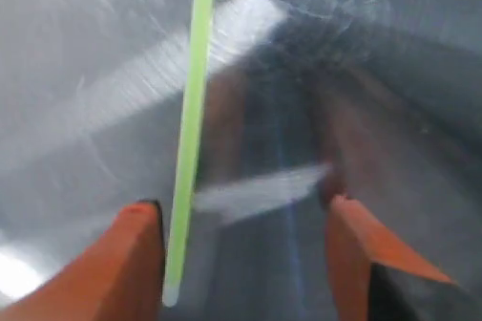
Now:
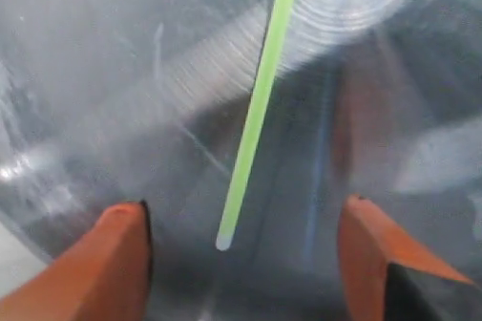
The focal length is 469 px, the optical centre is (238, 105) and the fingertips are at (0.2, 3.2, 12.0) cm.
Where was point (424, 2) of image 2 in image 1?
[333, 35]
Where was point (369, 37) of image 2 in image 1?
[286, 73]
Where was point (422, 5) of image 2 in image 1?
[332, 38]
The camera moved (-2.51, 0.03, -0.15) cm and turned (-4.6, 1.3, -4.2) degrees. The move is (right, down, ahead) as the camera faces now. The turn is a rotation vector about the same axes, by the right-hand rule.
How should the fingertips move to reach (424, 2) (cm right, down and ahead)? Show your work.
Same point in image 1: (333, 35)
Lens distortion: small
Without the rotation = (333, 35) rotated by (4.6, -1.3, 4.2) degrees = (330, 3)
Disparity in x = 330 - 424 = -94 px
Pixels from centre = 330 - 238 = 92 px
Depth = (focal length * move right - pixels from centre * move ahead) / disparity = (469 * (-2.51) - 92 * (-0.15)) / (-94) = (-1177.19 - (-13.8)) / (-94) = -1163.39 / (-94) = 12.4 cm
Right of the camera = (x - centre x) * depth / focal length = (424 - 238) * 12.4 / 469 = 4.9 cm
Down from the camera = (y - centre y) * depth / focal length = (2 - 105) * 12.4 / 469 = -2.7 cm
From the fingertips = (right, down, depth) - fingertips = (4.9, -2.7, 12.4) - (0.2, 3.2, 12.0) = (4.7, -5.9, 0.4) cm
Between the fingers? no
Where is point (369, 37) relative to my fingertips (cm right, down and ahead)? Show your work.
Same point in image 1: (286, 73)
Lens distortion: small
Without the rotation = (286, 73) rotated by (4.6, -1.3, 4.2) degrees = (279, 38)
Disparity in x = 279 - 369 = -90 px
Pixels from centre = 279 - 238 = 41 px
Depth = (focal length * move right - pixels from centre * move ahead) / disparity = (469 * (-2.51) - 41 * (-0.15)) / (-90) = (-1177.19 - (-6.15)) / (-90) = -1171.04 / (-90) = 13.0 cm
Right of the camera = (x - centre x) * depth / focal length = (369 - 238) * 13.0 / 469 = 3.6 cm
Down from the camera = (y - centre y) * depth / focal length = (37 - 105) * 13.0 / 469 = -1.9 cm
From the fingertips = (right, down, depth) - fingertips = (3.6, -1.9, 13.0) - (0.2, 3.2, 12.0) = (3.4, -5.1, 1.0) cm
Between the fingers? no
